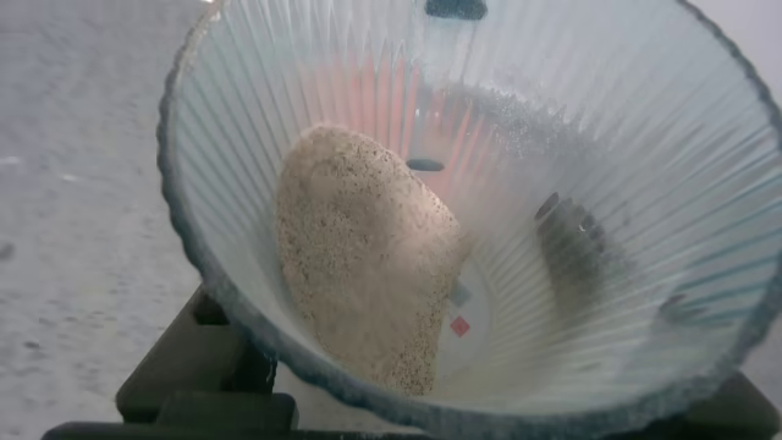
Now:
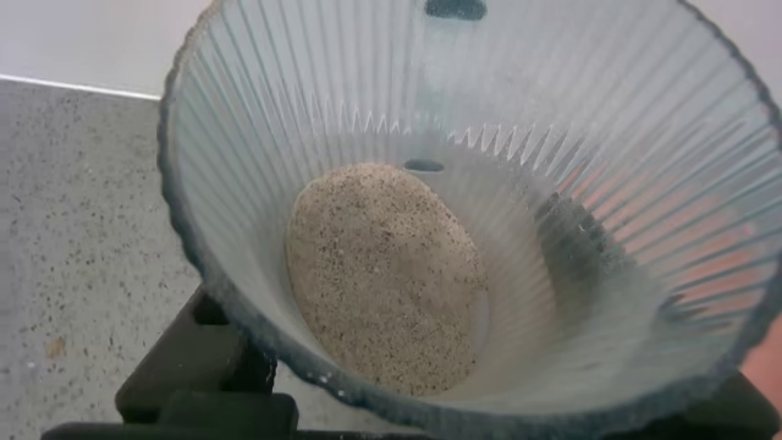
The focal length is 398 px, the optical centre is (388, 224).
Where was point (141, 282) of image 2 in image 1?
out of view
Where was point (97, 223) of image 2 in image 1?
out of view
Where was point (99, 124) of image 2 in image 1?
out of view
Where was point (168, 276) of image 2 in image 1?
out of view
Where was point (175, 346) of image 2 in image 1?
on the gripper
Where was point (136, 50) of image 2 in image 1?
out of view
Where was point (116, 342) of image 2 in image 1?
out of view
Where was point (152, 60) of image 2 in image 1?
out of view
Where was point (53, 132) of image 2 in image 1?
out of view
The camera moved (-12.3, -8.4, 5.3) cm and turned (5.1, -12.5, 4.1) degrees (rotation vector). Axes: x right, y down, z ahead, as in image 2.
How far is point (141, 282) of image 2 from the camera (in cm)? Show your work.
In image 1: out of view, so can't triangulate
Depth by eye ≈ 25.2 cm
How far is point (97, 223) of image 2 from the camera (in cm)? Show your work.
In image 1: out of view, so can't triangulate
Depth by eye ≈ 26.8 cm
